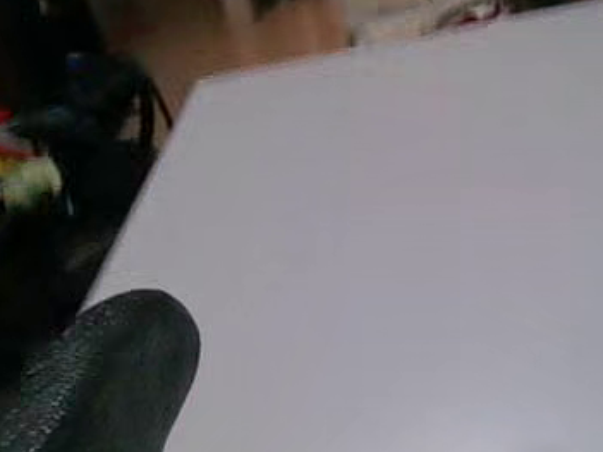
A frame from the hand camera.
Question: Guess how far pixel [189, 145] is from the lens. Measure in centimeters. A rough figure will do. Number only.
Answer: 59

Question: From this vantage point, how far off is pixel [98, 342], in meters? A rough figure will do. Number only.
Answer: 0.08

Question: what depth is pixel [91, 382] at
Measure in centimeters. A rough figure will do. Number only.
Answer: 7

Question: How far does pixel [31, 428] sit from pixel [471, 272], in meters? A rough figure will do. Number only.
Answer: 0.30

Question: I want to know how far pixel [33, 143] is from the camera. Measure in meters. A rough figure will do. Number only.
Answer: 1.25

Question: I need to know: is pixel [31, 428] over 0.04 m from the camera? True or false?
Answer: true

